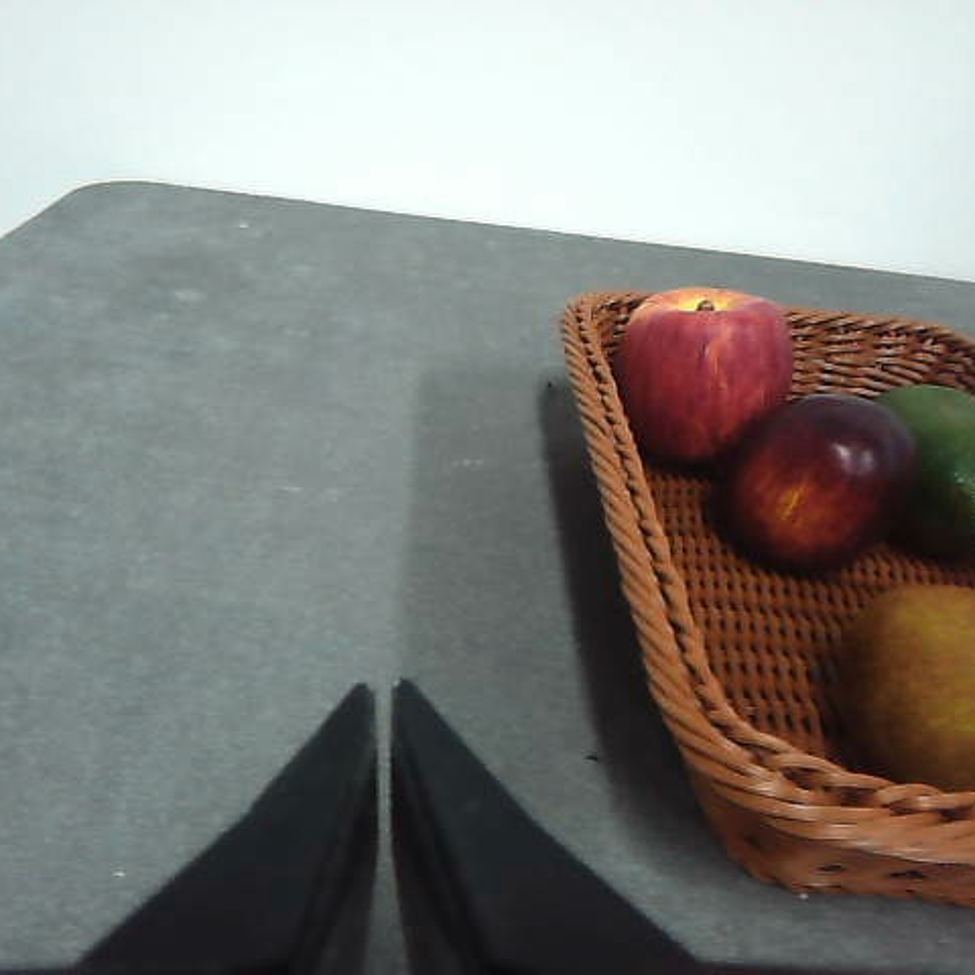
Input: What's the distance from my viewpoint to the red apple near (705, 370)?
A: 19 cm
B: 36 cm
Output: B
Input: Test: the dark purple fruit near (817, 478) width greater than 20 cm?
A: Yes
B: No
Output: B
